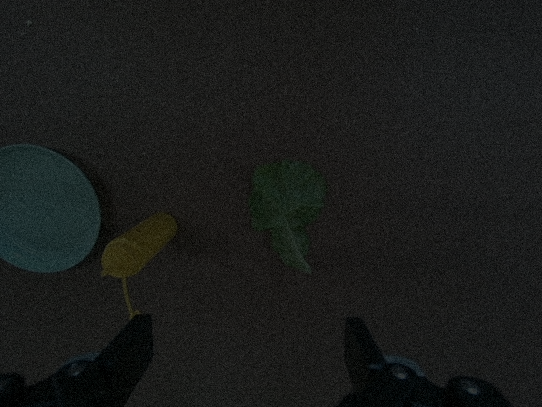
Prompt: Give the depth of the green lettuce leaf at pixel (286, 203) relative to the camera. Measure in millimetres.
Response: 480 mm.

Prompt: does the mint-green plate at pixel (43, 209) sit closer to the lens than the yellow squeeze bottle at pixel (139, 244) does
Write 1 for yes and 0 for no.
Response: 0

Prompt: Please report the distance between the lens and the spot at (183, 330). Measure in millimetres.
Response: 559 mm.

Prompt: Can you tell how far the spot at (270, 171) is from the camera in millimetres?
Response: 479 mm.

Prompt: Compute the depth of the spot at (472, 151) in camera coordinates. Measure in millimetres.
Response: 478 mm.

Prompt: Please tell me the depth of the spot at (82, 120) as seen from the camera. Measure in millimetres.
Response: 481 mm.

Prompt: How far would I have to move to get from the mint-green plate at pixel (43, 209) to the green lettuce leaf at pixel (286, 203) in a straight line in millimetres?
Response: 382 mm.

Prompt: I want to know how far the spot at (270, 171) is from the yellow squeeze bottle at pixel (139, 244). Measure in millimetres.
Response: 204 mm.

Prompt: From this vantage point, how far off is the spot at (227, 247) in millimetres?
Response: 522 mm.

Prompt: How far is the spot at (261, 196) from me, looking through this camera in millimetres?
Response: 490 mm.

